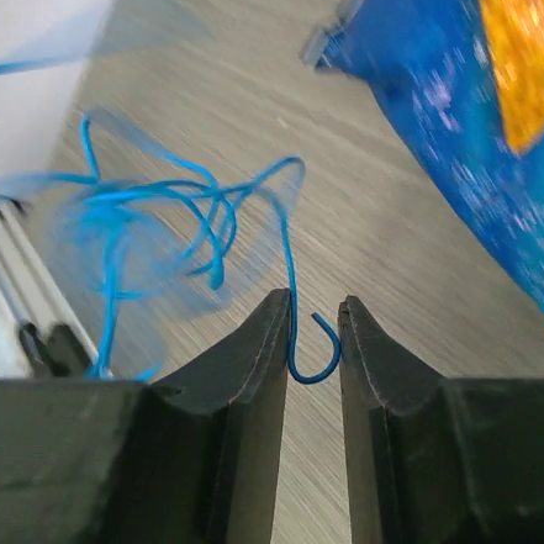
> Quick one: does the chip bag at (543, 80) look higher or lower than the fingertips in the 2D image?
higher
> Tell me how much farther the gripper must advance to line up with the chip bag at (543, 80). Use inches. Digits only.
2.9
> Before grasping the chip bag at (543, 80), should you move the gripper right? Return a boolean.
true
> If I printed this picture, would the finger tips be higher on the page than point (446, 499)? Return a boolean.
true
